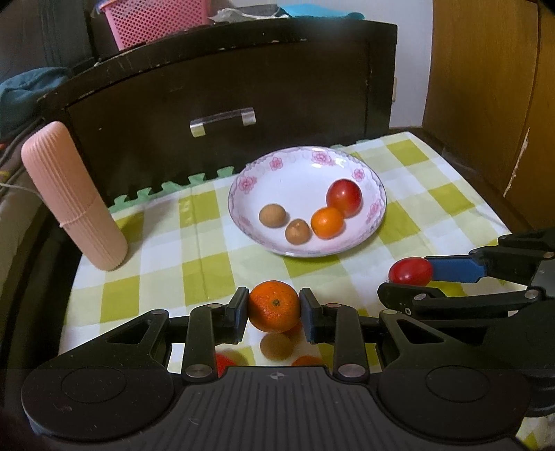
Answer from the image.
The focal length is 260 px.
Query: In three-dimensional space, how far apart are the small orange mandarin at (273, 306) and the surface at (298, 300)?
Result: 1.6cm
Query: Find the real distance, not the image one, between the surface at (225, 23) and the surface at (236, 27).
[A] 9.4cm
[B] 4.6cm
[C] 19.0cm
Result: A
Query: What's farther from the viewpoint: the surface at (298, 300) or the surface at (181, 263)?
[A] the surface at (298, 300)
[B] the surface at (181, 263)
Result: B
